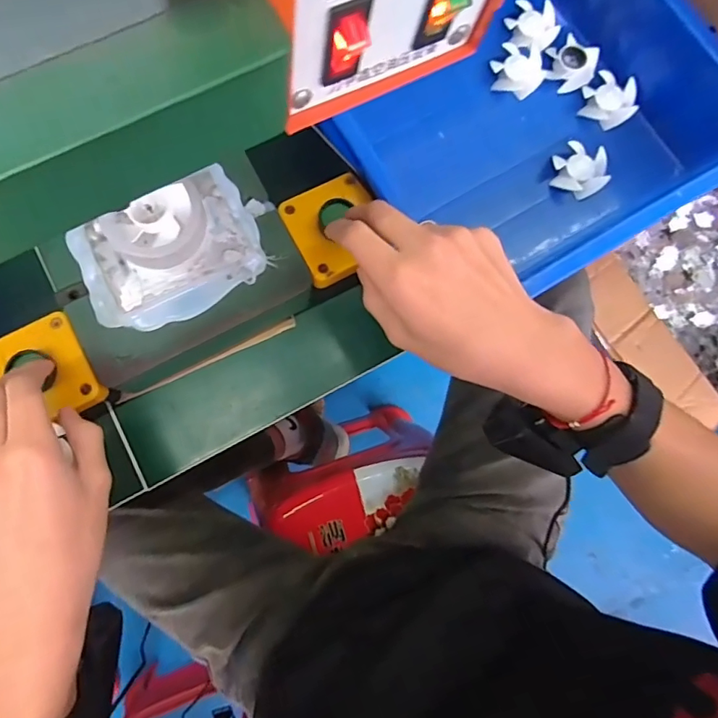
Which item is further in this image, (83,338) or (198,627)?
(198,627)

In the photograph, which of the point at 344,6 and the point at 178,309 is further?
the point at 178,309

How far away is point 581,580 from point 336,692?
98.3 centimetres

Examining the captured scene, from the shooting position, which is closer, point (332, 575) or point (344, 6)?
point (344, 6)

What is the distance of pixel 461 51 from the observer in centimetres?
18.5

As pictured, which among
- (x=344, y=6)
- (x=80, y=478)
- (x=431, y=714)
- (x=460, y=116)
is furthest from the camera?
(x=460, y=116)

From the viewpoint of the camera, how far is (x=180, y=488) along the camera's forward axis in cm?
66.9

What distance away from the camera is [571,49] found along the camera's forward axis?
438mm

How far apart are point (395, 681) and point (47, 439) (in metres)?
0.288

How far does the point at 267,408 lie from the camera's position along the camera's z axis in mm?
389

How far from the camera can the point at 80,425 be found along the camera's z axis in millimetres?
292

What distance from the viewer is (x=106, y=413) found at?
1.211 ft

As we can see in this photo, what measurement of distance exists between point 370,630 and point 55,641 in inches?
10.16

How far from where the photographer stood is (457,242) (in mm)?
282

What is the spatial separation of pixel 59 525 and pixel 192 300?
155 mm

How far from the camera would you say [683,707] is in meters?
0.298

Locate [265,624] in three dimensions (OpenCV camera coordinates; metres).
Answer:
(-0.096, 0.262, 0.504)

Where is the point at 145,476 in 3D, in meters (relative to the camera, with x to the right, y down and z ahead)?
(-0.167, 0.090, 0.374)

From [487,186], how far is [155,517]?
0.472 m

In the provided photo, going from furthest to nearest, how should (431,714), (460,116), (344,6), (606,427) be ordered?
(460,116), (431,714), (606,427), (344,6)

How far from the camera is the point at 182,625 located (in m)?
0.497

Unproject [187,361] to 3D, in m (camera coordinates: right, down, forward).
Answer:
(-0.135, 0.001, 0.373)
